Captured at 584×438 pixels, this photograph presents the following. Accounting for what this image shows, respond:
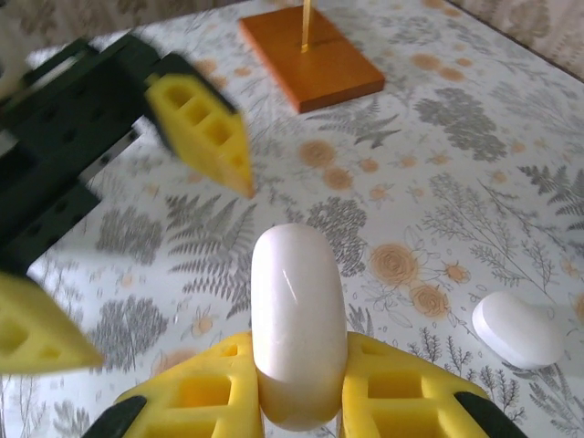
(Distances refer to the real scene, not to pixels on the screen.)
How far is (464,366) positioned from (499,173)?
213 mm

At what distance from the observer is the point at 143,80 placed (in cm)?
15.6

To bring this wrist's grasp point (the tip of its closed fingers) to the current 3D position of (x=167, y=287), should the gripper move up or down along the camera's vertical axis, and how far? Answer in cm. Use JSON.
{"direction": "down", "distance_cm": 2.2}

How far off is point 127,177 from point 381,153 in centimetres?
27.0

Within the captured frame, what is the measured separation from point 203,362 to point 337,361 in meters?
0.029

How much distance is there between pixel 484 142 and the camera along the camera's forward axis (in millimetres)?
401

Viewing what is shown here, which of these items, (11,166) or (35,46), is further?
(35,46)

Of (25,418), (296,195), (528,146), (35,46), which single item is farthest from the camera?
(35,46)

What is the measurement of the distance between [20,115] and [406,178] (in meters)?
0.320

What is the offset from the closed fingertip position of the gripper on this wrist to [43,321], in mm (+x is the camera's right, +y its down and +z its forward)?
(-93, 2, 35)

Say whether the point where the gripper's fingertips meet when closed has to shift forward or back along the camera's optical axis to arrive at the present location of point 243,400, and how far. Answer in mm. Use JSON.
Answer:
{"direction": "back", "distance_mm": 28}

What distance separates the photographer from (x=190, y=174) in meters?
0.368

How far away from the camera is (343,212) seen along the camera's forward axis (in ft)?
1.127

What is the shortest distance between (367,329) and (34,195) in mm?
233

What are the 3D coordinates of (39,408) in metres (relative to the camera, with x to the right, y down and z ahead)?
(-0.176, 0.131, 0.244)

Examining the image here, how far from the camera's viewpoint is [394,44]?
1.697 ft

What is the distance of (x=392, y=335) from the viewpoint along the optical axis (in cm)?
27.7

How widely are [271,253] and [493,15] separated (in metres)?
0.658

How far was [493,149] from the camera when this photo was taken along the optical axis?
396mm

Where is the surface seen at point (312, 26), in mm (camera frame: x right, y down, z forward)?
(23, -249, 458)

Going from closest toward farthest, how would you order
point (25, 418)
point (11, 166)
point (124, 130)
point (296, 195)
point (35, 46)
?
point (11, 166), point (124, 130), point (25, 418), point (296, 195), point (35, 46)

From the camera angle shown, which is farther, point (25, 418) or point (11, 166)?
point (25, 418)

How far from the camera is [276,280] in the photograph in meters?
0.078

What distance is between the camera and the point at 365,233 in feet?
1.083

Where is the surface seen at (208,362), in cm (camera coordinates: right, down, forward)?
(-1.9, 3.1, 7.6)

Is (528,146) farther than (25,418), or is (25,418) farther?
(528,146)

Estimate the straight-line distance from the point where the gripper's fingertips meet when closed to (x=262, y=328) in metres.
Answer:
0.023
